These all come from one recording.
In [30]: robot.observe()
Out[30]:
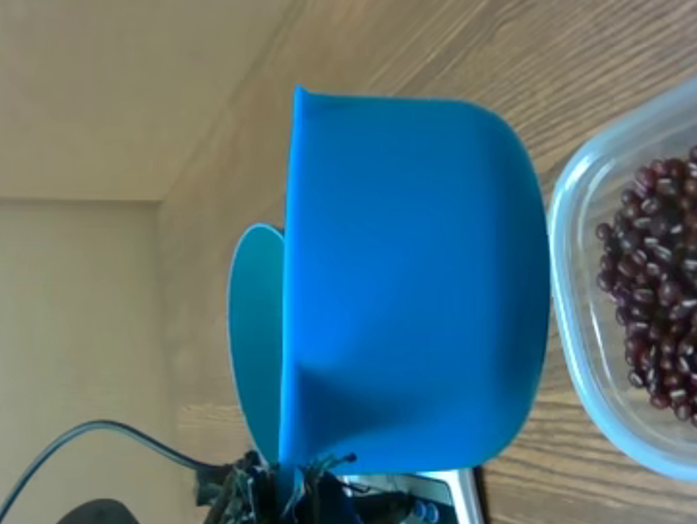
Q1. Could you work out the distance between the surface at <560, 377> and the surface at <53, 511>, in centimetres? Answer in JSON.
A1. {"value_cm": 99.9}

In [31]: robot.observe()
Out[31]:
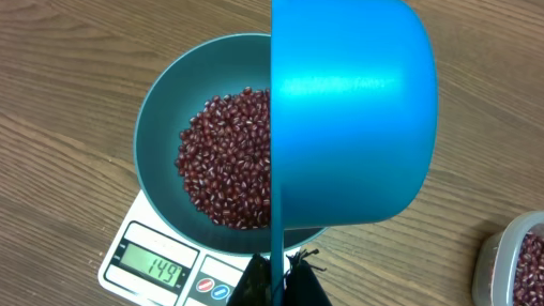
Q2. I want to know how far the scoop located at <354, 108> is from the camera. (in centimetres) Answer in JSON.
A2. {"value_cm": 8.9}

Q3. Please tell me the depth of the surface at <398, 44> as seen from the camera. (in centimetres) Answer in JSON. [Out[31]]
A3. {"value_cm": 9.4}

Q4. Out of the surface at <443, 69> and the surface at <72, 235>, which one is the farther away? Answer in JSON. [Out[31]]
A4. {"value": "surface at <443, 69>"}

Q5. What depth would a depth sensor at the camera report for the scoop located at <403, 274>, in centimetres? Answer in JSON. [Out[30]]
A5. {"value_cm": 9.4}

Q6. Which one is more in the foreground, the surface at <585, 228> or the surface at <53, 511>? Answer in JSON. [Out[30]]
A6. {"value": "surface at <585, 228>"}

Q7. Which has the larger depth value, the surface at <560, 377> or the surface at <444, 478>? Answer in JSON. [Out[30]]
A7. {"value": "surface at <444, 478>"}

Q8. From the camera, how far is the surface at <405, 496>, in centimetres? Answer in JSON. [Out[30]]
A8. {"value_cm": 42.0}

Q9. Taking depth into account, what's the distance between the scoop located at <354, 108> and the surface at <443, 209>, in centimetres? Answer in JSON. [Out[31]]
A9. {"value_cm": 30.7}

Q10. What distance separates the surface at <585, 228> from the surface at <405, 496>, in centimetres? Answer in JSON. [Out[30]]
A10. {"value_cm": 25.5}

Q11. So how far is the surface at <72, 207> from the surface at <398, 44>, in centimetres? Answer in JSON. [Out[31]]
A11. {"value_cm": 33.8}

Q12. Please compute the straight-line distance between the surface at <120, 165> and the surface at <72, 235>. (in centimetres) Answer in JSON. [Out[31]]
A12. {"value_cm": 7.6}

